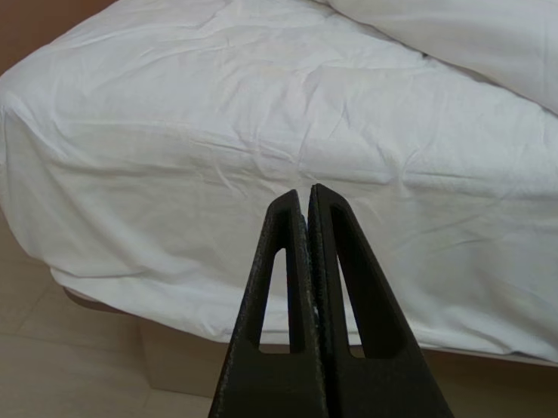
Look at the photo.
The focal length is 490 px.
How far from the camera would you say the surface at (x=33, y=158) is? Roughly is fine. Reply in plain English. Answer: Estimated at 0.56 m.
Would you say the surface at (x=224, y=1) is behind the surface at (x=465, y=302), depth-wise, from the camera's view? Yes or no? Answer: Yes.
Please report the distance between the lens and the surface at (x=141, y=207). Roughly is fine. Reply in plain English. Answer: Maybe 0.56 m.
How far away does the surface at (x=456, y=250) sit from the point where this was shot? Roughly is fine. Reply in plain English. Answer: The surface at (x=456, y=250) sits about 0.53 m away.
